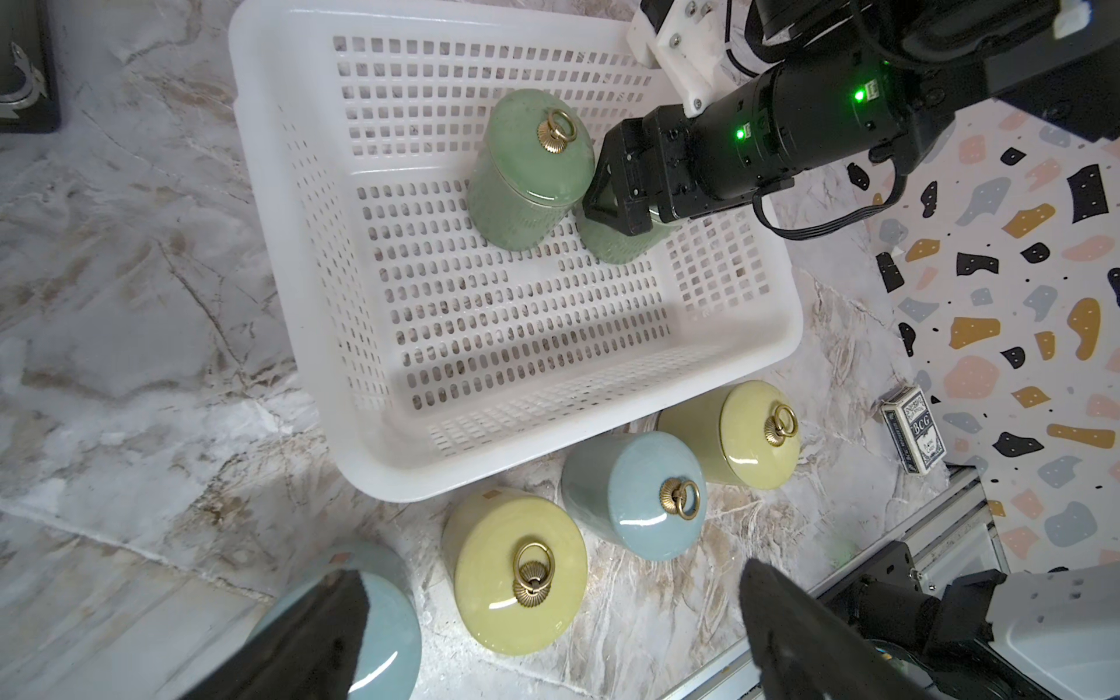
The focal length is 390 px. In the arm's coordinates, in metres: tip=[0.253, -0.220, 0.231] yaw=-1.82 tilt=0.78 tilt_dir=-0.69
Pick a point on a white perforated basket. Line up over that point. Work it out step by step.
White perforated basket: pixel (472, 353)
Going straight down, the gripper lands at: (440, 500)
Error right in the picture ≈ 0.018 m
Error up in the picture ≈ 0.104 m
Picture right, in the arm's axes = (cos(yaw), sin(yaw)) = (cos(-1.82), sin(-1.82)) = (-0.247, -0.969)
Picture up, in the arm's axes = (-sin(yaw), cos(yaw)) = (0.969, -0.247)
Move = error right × picture right + error up × picture up = 0.018 × (-0.247, -0.969) + 0.104 × (0.969, -0.247) = (0.096, -0.043) m
Target = tip + move = (0.253, -0.220) + (0.096, -0.043) = (0.349, -0.263) m
Distance to move = √(0.096² + (-0.043)²) = 0.105 m
Lined up before moving (within 0.02 m)? 0.105 ≥ 0.02, so no
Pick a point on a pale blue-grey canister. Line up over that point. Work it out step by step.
Pale blue-grey canister: pixel (632, 479)
Going straight down, the gripper lands at: (440, 500)
Error right in the picture ≈ 0.109 m
Error up in the picture ≈ 0.014 m
Picture right, in the arm's axes = (cos(yaw), sin(yaw)) = (cos(-1.82), sin(-1.82)) = (-0.247, -0.969)
Picture up, in the arm's axes = (-sin(yaw), cos(yaw)) = (0.969, -0.247)
Move = error right × picture right + error up × picture up = 0.109 × (-0.247, -0.969) + 0.014 × (0.969, -0.247) = (-0.013, -0.109) m
Target = tip + move = (0.253, -0.220) + (-0.013, -0.109) = (0.240, -0.329) m
Distance to move = √((-0.013)² + (-0.109)²) = 0.110 m
Lined up before moving (within 0.02 m)? 0.110 ≥ 0.02, so no
